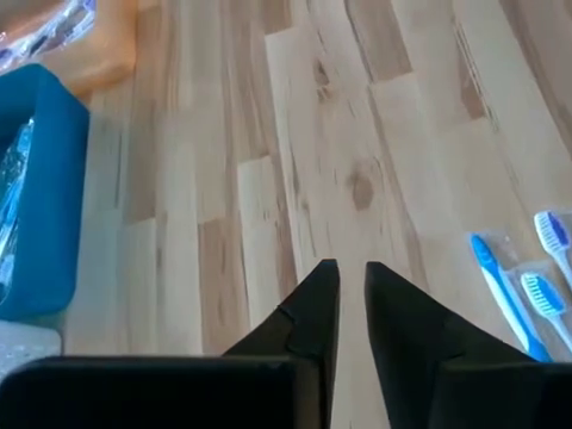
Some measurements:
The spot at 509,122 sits 0.30 m from the camera.
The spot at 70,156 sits 0.42 m from the camera.
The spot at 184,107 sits 0.42 m from the camera.
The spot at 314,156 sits 0.35 m from the camera.
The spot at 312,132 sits 0.36 m from the camera.
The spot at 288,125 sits 0.37 m from the camera.
